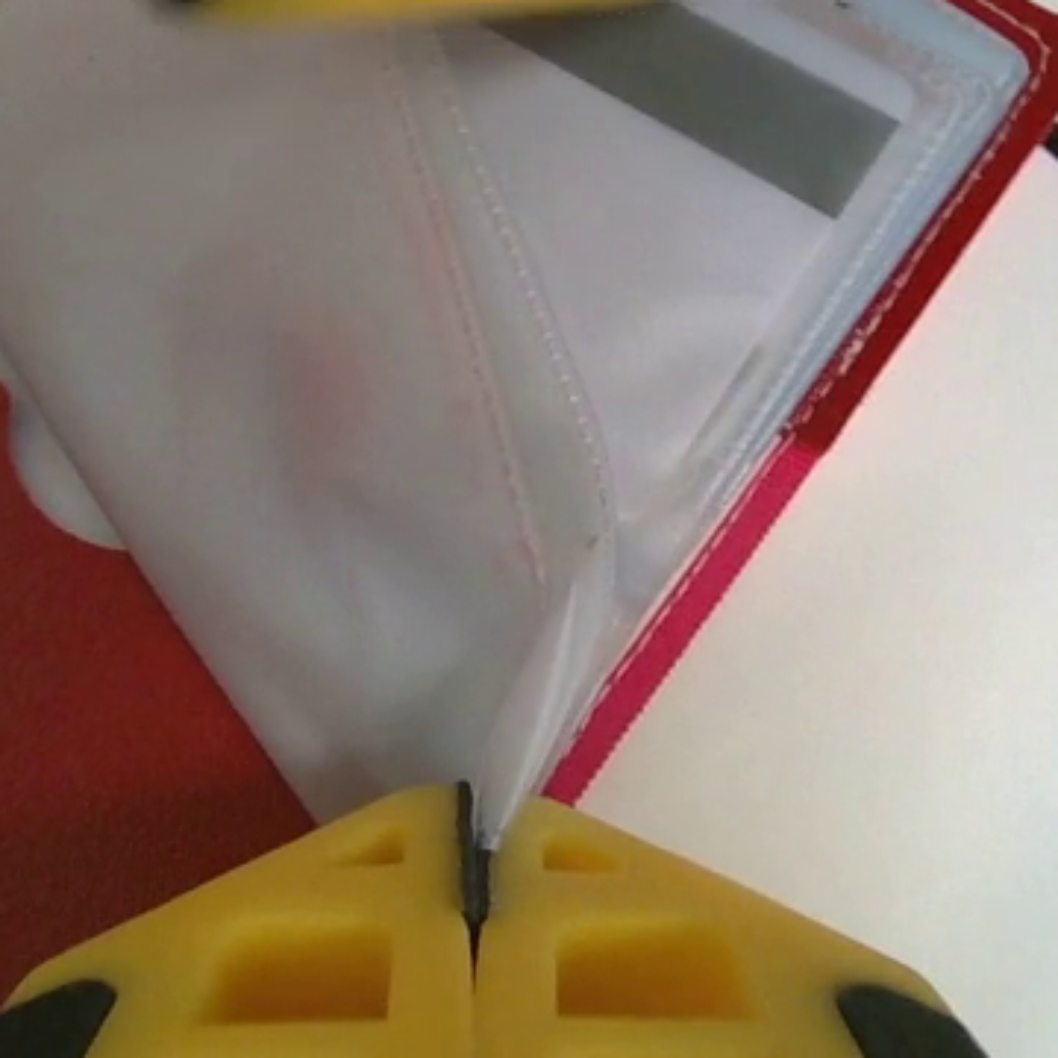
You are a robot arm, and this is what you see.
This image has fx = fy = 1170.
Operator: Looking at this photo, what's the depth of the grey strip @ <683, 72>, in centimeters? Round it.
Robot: 13cm
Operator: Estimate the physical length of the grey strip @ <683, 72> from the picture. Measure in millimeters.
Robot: 35mm
